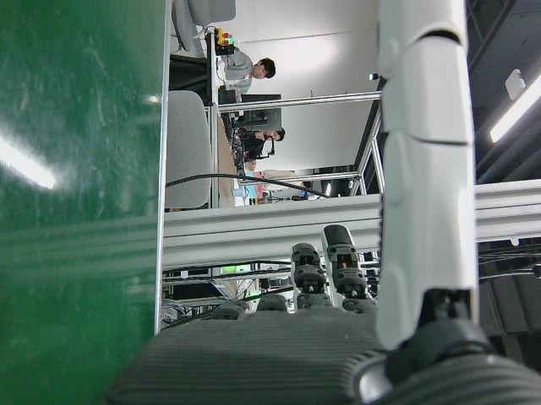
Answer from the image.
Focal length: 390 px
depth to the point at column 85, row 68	19.1 centimetres
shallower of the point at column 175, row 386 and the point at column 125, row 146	the point at column 175, row 386
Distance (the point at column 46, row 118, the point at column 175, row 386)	12.1 centimetres
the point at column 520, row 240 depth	48.6 centimetres
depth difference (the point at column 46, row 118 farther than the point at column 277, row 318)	5.8 centimetres
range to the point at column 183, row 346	8.2 centimetres
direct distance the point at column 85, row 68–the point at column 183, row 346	16.3 centimetres
